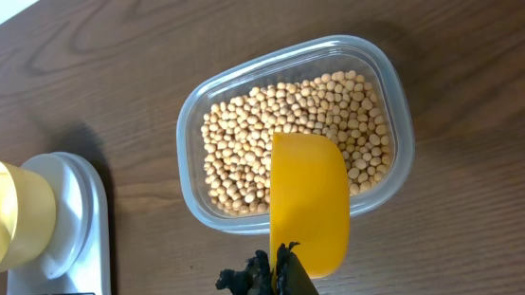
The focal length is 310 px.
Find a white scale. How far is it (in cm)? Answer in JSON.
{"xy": [63, 279], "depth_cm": 33.0}
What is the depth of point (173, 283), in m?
0.306
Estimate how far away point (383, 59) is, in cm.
19.1
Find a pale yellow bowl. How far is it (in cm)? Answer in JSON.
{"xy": [0, 216], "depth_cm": 35.0}
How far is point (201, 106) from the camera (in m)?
0.241
